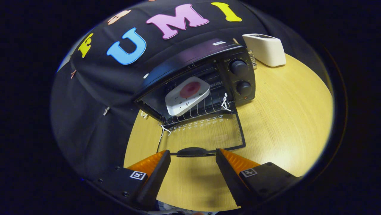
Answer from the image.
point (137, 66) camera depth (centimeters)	60.6
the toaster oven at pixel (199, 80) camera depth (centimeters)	32.0
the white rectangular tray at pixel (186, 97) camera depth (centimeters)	30.2
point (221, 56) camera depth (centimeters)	15.1
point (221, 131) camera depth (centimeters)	26.1
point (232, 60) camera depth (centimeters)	15.6
